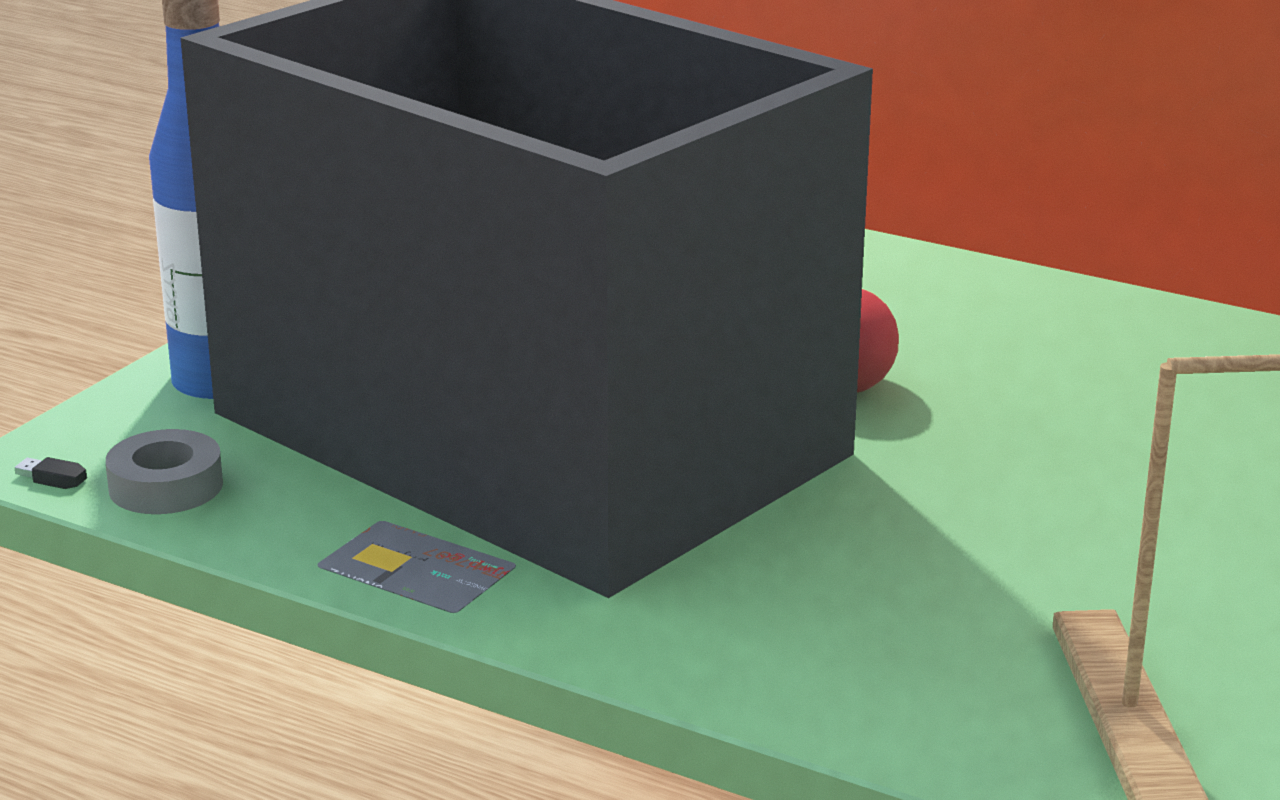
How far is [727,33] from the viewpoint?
1.208m

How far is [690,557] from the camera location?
1.157m

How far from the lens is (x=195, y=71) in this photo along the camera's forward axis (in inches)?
47.30

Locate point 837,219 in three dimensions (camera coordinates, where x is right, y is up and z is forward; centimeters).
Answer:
(10.1, 9.2, 117.4)

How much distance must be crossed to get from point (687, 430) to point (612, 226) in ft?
0.447

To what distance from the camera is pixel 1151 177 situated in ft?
5.216

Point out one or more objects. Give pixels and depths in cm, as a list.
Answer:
- plug (52, 472): 121.7 cm

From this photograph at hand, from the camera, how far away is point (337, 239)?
1.169 meters

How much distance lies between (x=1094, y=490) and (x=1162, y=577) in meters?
0.091

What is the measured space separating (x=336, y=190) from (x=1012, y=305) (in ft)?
1.563

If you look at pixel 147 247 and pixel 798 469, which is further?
pixel 147 247

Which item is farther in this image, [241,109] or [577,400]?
[241,109]

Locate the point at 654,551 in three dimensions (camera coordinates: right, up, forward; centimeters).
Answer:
(0.7, -7.5, 113.9)

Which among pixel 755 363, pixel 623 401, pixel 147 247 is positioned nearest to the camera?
pixel 623 401

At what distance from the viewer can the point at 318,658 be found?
2178mm

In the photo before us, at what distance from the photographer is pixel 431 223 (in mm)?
1115

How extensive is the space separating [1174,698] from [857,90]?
33.8 centimetres

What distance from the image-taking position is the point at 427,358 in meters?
1.153
